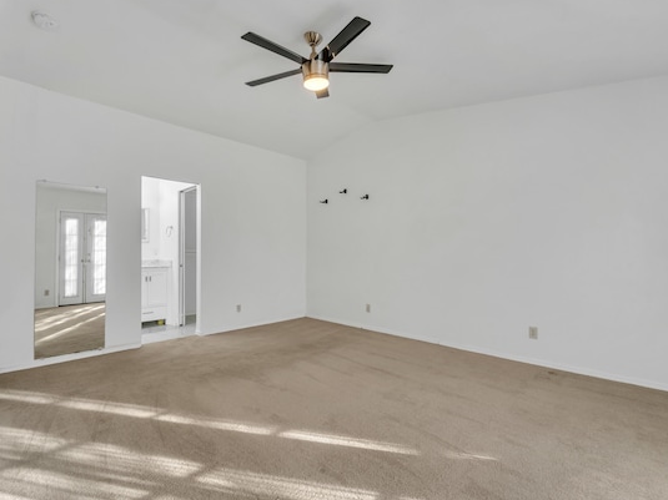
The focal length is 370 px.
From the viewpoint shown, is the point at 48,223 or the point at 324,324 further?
the point at 324,324

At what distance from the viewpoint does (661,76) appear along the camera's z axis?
133 inches

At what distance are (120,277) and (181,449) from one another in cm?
269

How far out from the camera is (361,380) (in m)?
3.43

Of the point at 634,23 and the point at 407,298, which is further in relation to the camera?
the point at 407,298

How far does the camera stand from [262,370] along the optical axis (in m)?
3.64

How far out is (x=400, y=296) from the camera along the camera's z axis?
5106mm

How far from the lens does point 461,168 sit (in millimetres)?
4539

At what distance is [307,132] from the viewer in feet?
17.8

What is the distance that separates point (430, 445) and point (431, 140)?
3689mm

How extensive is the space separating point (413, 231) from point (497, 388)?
227 centimetres

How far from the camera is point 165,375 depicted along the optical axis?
3.44m

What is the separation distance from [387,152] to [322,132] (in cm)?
104

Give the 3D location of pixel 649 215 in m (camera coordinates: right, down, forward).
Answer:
(2.89, -0.32, 3.40)

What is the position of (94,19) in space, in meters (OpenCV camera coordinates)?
(-1.87, -1.80, 2.84)

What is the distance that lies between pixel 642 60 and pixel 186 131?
4.83 meters

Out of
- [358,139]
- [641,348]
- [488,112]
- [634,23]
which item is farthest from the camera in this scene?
[358,139]

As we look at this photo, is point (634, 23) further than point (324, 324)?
No

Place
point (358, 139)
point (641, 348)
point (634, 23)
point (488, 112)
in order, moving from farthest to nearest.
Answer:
point (358, 139), point (488, 112), point (641, 348), point (634, 23)

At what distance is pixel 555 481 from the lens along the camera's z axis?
1978 mm

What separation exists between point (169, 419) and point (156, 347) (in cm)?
207

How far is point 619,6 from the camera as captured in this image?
8.46ft

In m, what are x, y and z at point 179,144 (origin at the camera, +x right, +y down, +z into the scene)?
(-1.99, -1.36, 4.69)
